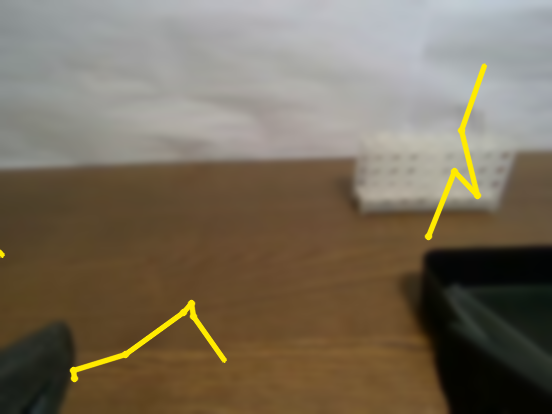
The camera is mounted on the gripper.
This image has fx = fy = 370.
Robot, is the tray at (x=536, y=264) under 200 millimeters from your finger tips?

No

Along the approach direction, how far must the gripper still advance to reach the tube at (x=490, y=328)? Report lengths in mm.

Around 177 millimeters

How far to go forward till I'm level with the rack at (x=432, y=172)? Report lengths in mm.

Around 372 millimeters

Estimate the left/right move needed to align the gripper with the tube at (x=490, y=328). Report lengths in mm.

Right 191 millimeters

